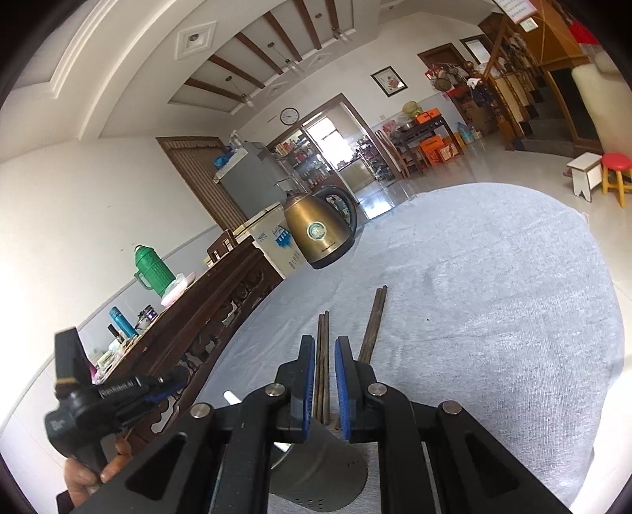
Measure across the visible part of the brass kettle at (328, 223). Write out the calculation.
True size ≈ 20.4 cm
Opposite edges: (291, 233), (357, 217)
Size in the image = √((357 - 291)² + (233 - 217)²) = 68 px
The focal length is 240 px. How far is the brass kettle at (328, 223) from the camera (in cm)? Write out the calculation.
Depth = focal length · true size / size in the image = 240 · 20.4 / 68 = 72.0 cm
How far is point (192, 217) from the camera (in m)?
2.22
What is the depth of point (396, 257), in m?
0.46
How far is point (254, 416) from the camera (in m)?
0.07
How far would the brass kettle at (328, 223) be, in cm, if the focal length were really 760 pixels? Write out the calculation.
Depth = focal length · true size / size in the image = 760 · 20.4 / 68 = 228.0 cm
